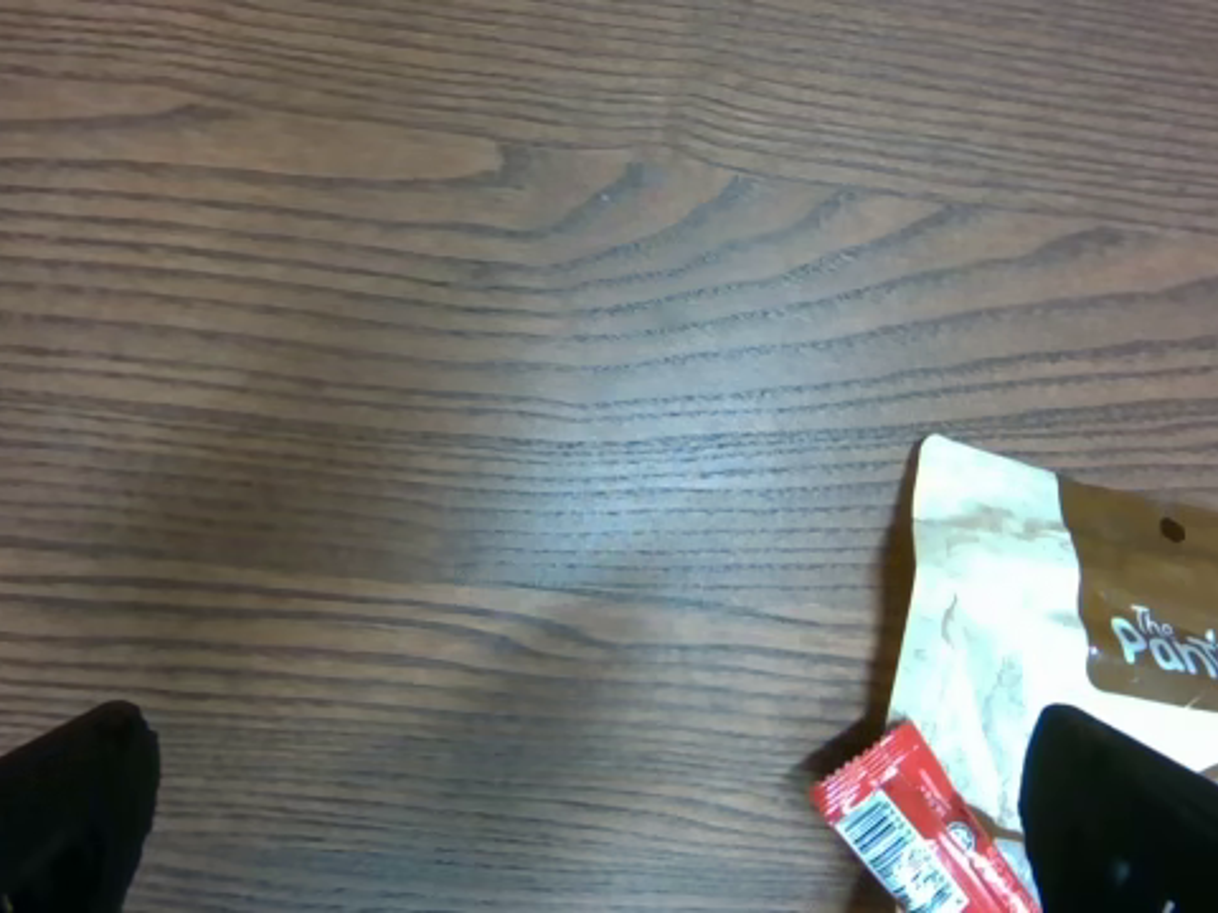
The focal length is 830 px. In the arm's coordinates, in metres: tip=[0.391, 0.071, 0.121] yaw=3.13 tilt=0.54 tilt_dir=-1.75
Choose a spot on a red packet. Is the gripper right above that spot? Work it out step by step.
Red packet: at (889, 800)
Spot straight below the gripper: (525, 620)
Offset right in the image ≈ 0.094 m
Offset up in the image ≈ -0.044 m
Image right, in the arm's axes = (cos(yaw), sin(yaw)) = (cos(3.13), sin(3.13)) = (-1.000, 0.012)
Image up, in the arm's axes = (-sin(yaw), cos(yaw)) = (-0.012, -1.000)
Move = offset right · image right + offset up · image up = 0.094 · (-1.000, 0.012) + (-0.044) · (-0.012, -1.000) = (-0.093, 0.045) m
New position = tip + move = (0.391, 0.071) + (-0.093, 0.045) = (0.298, 0.116) m
Distance to move = √((-0.093)² + 0.045²) = 0.103 m
Lined up (within 0.02 m)? 0.103 ≥ 0.02, so no
